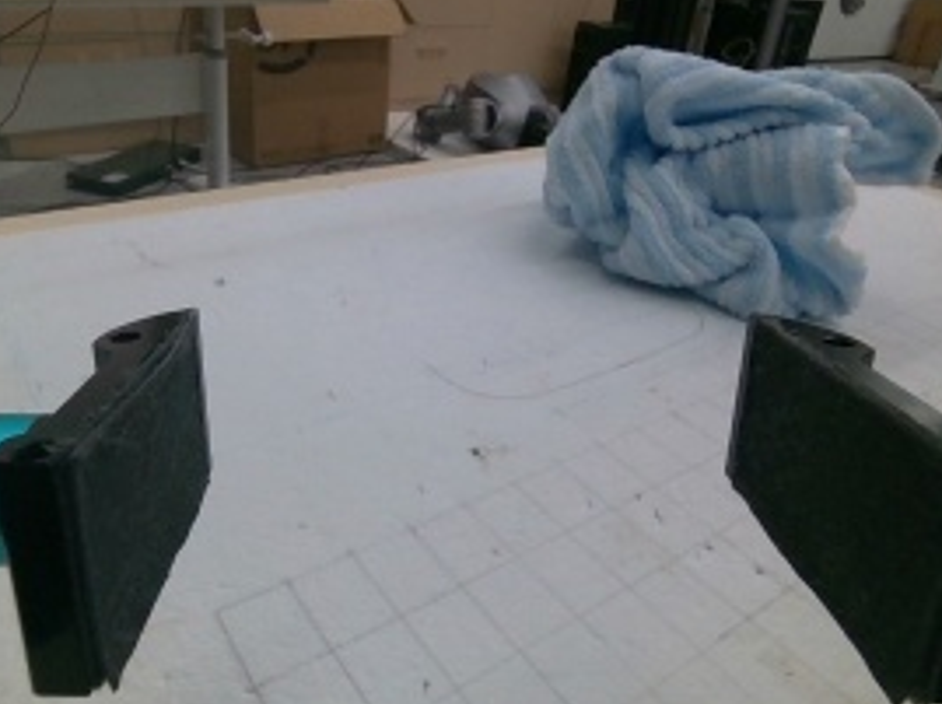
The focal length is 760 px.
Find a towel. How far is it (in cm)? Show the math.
Position in the image: (712, 183)
Edge pixels: (726, 309), (753, 72)
Apparent span = sqrt((753 - 726)**2 + (309 - 72)**2) = 239 px
True span ~ 10.9 cm
Depth = focal length * true span / apparent span = 760 * 10.9 / 239 = 34.7 cm
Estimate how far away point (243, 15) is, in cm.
225.0
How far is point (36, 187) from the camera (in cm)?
217.9
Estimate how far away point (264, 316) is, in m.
0.321
